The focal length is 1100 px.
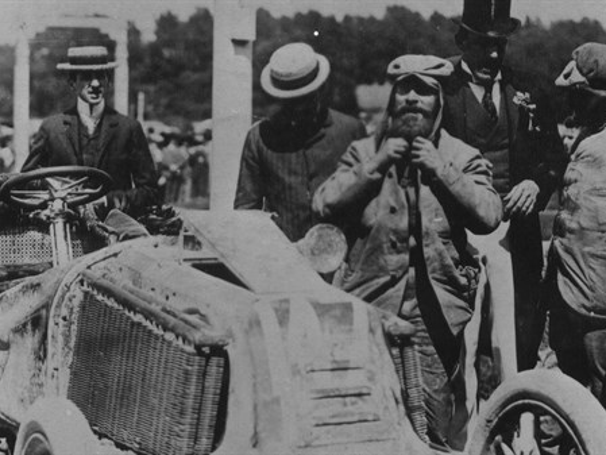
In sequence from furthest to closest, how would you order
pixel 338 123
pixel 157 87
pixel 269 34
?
pixel 157 87 → pixel 269 34 → pixel 338 123

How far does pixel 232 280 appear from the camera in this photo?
14.0 feet

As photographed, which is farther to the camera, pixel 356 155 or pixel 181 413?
pixel 356 155

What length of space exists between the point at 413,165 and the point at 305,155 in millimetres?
983

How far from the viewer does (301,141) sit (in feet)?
19.3

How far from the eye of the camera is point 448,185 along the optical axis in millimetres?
4909

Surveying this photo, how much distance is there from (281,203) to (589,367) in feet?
5.86

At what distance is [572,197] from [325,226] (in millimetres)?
1659

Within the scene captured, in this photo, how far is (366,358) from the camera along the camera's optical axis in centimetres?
391

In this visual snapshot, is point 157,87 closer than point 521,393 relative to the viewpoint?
No

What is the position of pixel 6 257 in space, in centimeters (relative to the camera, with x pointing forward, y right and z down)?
(604, -165, 17)

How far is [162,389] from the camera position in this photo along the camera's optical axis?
397 cm

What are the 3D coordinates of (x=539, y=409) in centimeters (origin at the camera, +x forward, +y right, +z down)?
(395, 84, 65)

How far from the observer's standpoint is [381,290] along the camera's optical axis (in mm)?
5070

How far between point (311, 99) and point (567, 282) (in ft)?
5.22

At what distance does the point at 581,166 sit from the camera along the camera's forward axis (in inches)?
213

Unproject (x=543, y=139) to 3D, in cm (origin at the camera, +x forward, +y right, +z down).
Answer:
(607, 132, -48)

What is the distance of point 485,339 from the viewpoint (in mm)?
5972

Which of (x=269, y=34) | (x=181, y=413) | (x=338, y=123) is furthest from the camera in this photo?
(x=269, y=34)

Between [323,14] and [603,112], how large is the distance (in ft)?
10.4

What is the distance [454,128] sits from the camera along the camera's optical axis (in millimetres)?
5899

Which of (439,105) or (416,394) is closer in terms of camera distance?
(416,394)

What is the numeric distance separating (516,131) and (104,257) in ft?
8.03
